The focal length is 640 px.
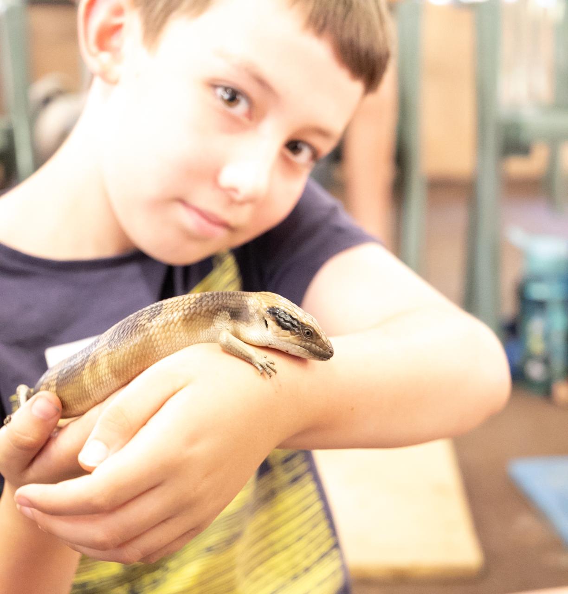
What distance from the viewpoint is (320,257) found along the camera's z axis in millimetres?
714

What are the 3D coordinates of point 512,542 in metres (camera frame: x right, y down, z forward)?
(0.51, 0.55, 1.43)

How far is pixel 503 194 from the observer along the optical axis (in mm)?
2787

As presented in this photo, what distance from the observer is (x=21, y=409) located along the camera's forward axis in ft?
1.21

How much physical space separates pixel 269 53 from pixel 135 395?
253 millimetres

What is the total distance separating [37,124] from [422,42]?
1735 millimetres

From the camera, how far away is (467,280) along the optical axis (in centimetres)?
254

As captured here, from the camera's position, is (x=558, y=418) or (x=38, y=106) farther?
(x=558, y=418)

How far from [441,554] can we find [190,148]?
43.0 inches

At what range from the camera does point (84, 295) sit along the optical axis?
0.52 metres

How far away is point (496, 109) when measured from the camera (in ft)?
7.40

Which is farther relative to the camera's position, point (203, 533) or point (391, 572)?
point (391, 572)

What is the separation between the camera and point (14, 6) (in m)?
1.62

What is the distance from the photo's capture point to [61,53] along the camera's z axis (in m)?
1.58

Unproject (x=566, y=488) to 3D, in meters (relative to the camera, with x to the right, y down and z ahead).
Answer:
(0.69, 0.47, 1.57)

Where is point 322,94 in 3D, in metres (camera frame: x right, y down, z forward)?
(0.03, -0.15, 0.47)

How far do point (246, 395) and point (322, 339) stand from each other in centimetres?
5

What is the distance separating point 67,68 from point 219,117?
46.8 inches

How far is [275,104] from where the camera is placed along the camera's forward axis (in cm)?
45

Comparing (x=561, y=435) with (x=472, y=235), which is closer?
(x=561, y=435)

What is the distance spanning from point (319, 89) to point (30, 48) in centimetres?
145

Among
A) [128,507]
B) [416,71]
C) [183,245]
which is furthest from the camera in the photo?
[416,71]

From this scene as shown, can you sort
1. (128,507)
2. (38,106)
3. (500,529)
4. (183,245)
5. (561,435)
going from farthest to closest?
(561,435)
(500,529)
(38,106)
(183,245)
(128,507)
